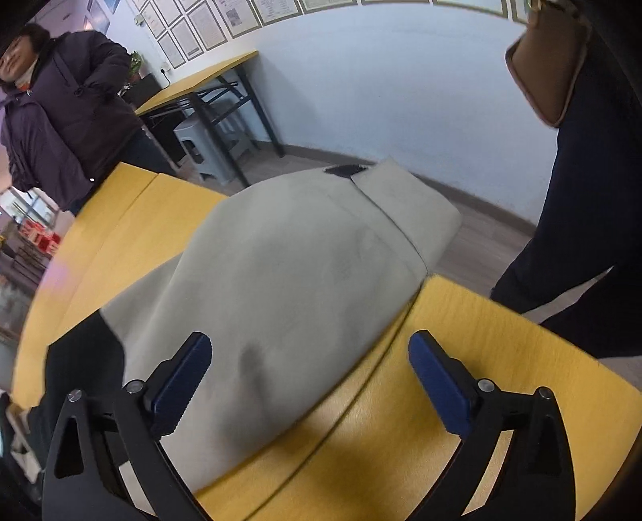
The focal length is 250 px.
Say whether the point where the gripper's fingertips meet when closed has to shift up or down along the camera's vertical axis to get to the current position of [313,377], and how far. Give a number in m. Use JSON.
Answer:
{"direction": "down", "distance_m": 0.034}

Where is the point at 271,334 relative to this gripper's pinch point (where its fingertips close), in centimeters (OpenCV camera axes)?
(-2.6, 1.2, 3.3)

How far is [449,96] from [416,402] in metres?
0.941

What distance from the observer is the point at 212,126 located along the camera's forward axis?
1071 mm

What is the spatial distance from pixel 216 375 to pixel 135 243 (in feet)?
0.808

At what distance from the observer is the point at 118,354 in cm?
18.7

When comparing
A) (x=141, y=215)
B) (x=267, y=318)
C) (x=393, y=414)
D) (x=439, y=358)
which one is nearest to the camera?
(x=439, y=358)

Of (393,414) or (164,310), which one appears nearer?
(393,414)

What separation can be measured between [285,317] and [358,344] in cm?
5.3

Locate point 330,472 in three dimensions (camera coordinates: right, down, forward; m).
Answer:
(0.013, 0.125, 0.108)

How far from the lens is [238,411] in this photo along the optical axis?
0.138m

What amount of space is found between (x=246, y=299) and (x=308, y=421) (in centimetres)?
9.9

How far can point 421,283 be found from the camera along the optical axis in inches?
6.23

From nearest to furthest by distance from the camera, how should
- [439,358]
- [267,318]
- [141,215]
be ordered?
[439,358] → [267,318] → [141,215]

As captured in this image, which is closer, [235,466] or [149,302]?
[235,466]

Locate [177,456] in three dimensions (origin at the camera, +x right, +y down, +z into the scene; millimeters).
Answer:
(-99, 147, 125)

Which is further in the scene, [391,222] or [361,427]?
[391,222]

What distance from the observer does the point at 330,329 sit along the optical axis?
0.154 meters

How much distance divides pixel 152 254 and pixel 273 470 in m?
0.262

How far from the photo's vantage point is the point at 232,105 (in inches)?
49.16

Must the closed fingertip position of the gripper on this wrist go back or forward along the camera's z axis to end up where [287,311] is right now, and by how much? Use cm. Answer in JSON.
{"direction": "forward", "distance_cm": 3.9}

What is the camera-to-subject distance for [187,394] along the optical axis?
0.285 feet

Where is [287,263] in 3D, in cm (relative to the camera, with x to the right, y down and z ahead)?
(-1.6, 0.0, 18.7)

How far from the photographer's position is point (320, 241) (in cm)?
18.6

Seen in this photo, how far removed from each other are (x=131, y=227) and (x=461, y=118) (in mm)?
1014

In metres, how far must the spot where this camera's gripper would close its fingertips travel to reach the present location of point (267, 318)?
0.051

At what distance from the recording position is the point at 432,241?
0.169 metres
